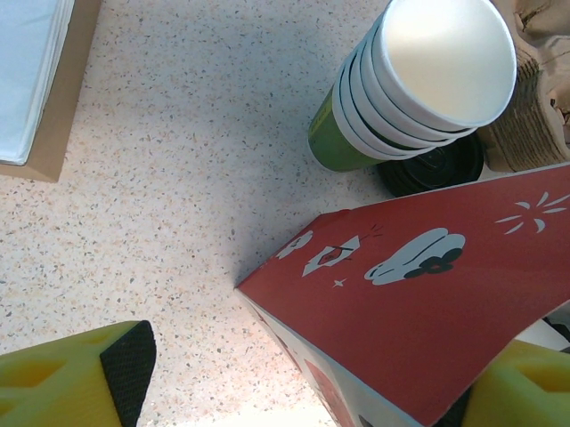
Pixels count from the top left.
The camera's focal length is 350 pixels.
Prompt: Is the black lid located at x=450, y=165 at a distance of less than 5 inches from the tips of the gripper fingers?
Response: No

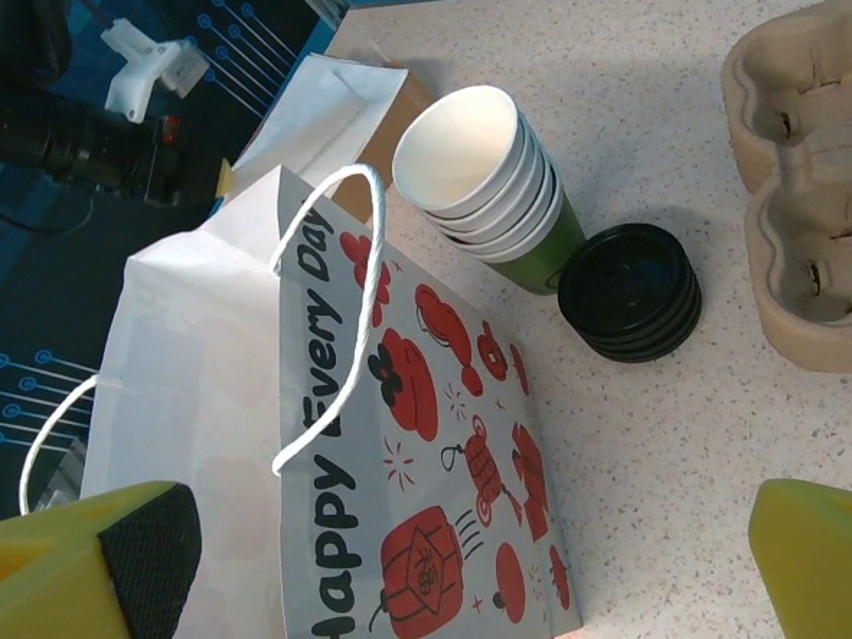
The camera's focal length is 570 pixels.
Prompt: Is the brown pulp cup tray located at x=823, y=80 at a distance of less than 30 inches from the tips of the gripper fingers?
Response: Yes

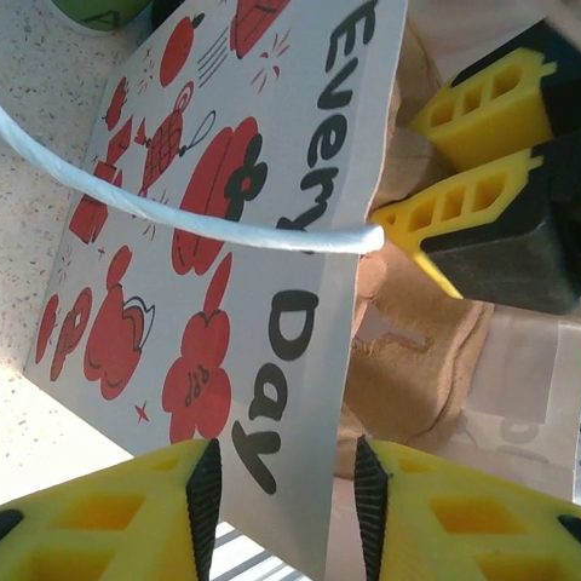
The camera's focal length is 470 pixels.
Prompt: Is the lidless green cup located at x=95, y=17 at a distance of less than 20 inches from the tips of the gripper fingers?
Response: Yes

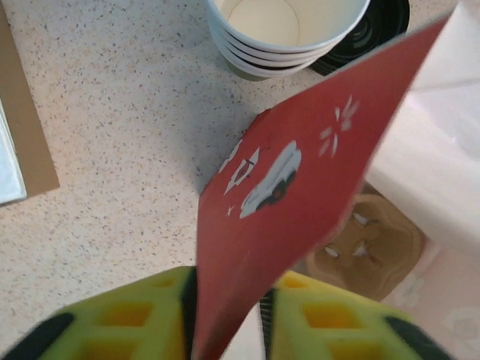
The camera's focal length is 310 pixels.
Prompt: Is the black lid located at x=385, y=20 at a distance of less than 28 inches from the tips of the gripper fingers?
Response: Yes

